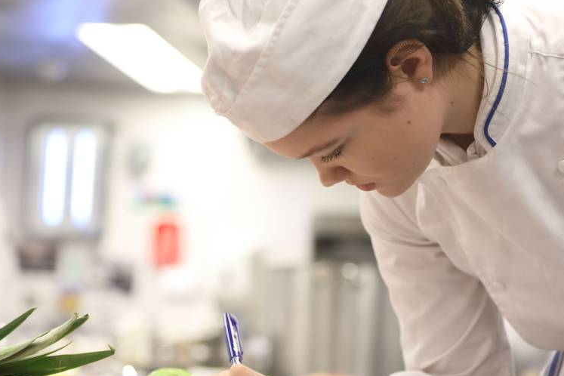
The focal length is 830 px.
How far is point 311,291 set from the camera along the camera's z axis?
5.76 metres

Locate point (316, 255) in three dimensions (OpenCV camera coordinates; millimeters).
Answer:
(270, 527, 6470)

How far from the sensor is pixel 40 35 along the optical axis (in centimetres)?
532

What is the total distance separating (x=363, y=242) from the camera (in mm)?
6293

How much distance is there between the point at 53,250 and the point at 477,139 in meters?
5.94

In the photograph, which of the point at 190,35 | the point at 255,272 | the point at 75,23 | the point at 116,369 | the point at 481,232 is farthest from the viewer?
the point at 255,272

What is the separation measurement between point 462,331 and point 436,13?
22.7 inches

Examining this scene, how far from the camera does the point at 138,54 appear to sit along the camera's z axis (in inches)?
205

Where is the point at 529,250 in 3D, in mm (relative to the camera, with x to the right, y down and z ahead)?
(318, 80, 1081)

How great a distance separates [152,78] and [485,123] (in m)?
5.21

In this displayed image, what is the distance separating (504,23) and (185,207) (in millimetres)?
5823

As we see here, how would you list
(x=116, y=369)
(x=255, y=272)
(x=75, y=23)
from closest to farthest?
1. (x=116, y=369)
2. (x=75, y=23)
3. (x=255, y=272)

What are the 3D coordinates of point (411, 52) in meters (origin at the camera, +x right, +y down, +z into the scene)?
(0.14, -0.15, 0.94)

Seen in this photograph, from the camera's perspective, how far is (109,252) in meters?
6.69

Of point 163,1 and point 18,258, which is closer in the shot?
point 163,1

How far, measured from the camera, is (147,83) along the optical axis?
633 centimetres

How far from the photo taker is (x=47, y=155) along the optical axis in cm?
663

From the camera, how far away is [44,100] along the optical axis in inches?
266

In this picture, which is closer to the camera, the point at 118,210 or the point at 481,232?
the point at 481,232

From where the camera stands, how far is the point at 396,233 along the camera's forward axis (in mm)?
1303

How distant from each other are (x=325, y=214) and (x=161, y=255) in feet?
4.48

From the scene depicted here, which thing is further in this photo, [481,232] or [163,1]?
[163,1]

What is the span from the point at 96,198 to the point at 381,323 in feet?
8.18
